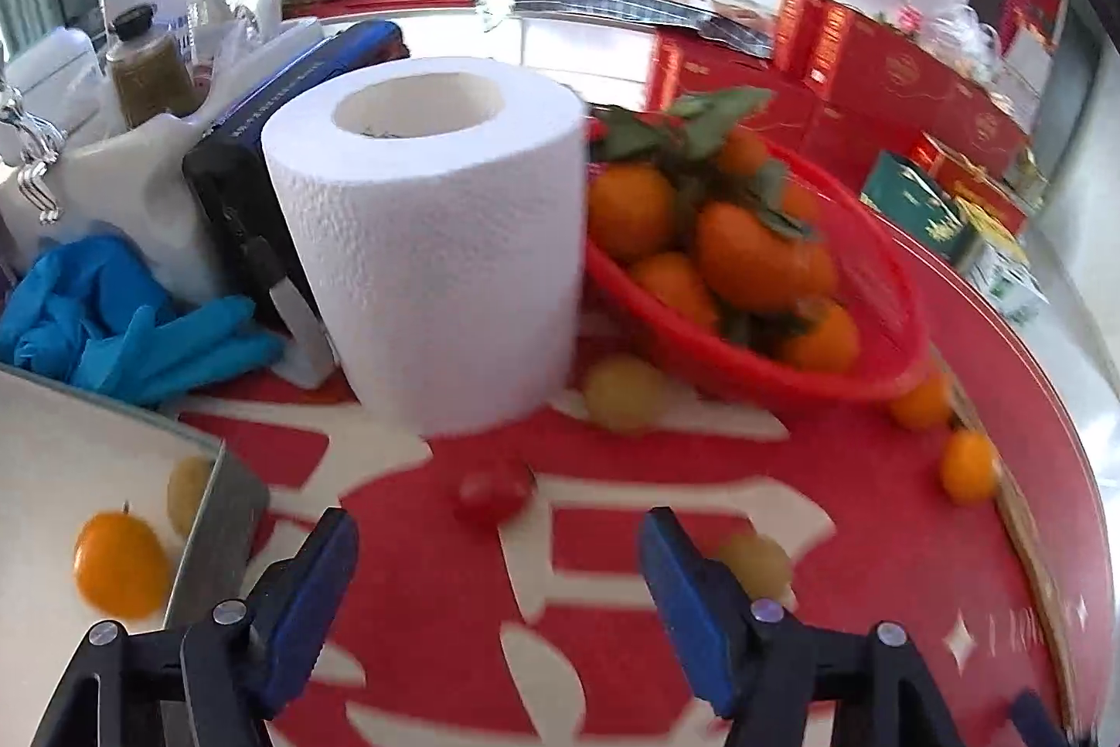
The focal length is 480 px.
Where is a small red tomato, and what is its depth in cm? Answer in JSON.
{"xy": [494, 490], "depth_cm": 13.0}
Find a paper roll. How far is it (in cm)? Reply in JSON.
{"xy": [432, 237], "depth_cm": 9.2}
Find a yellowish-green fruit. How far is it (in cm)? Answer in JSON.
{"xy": [757, 562], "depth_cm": 11.2}
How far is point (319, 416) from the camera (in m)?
0.163
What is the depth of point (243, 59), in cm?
13.5
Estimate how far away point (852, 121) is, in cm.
82.7
